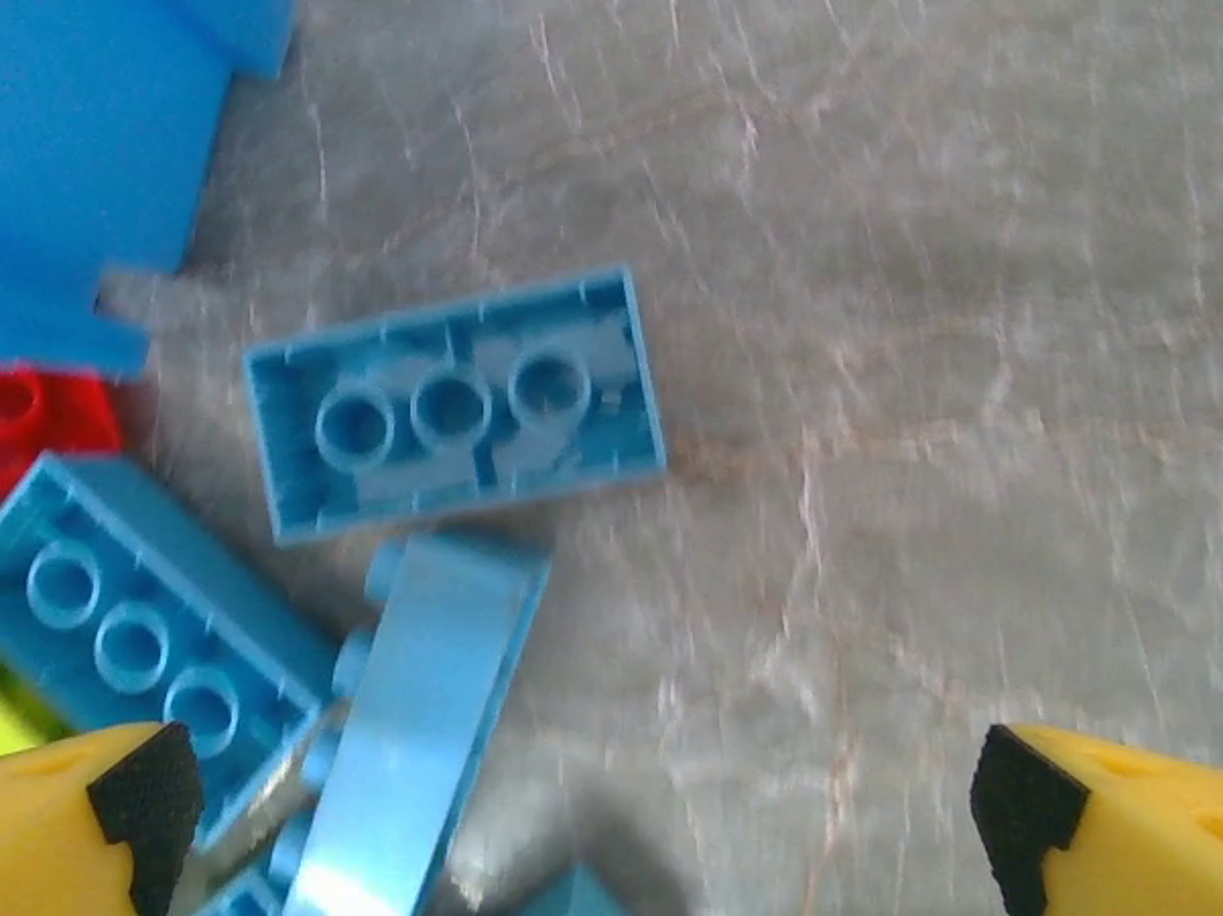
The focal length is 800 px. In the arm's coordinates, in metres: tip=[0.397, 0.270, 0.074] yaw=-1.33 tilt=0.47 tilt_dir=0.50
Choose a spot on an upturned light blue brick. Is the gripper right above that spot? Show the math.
Upturned light blue brick: at (456, 405)
Going straight down, the gripper lands at: (620, 655)
Gap right in the image: about -0.026 m
Gap up in the image: about 0.045 m
Image right, in the arm's axes = (cos(yaw), sin(yaw)) = (cos(-1.33), sin(-1.33)) = (0.238, -0.971)
Image up, in the arm's axes = (-sin(yaw), cos(yaw)) = (0.971, 0.238)
Move = gap right * image right + gap up * image up = -0.026 * (0.238, -0.971) + 0.045 * (0.971, 0.238) = (0.038, 0.036) m
New position = tip + move = (0.397, 0.270) + (0.038, 0.036) = (0.435, 0.306) m
Distance to move = sqrt(0.038^2 + 0.036^2) = 0.052 m
Lined up (within 0.02 m)? 0.052 >= 0.02, so no
